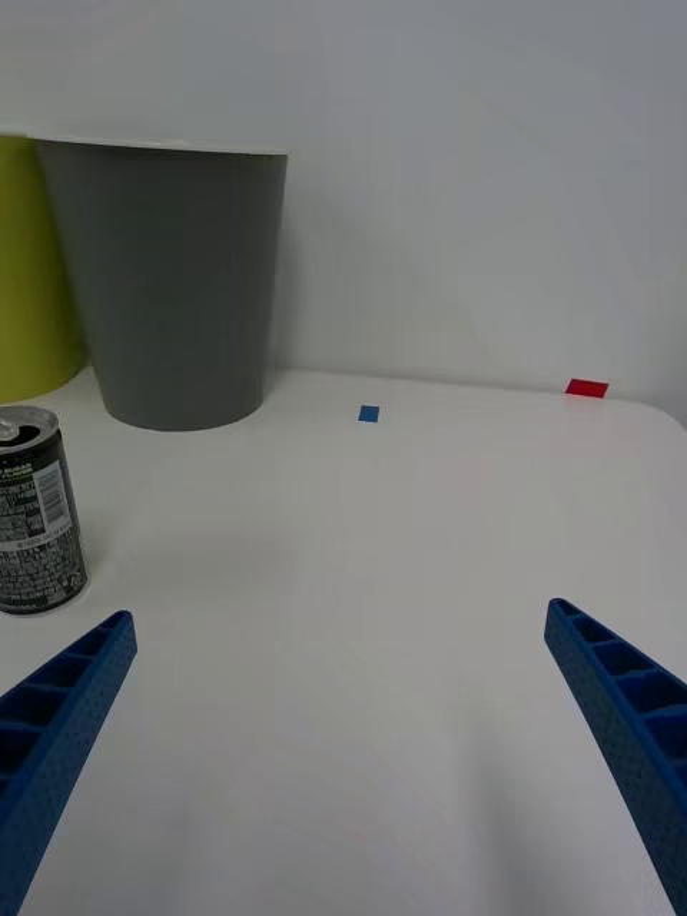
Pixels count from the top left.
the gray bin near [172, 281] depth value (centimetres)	43.6
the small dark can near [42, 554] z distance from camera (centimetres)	29.0
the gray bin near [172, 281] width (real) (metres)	0.165
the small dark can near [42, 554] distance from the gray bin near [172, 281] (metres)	0.240
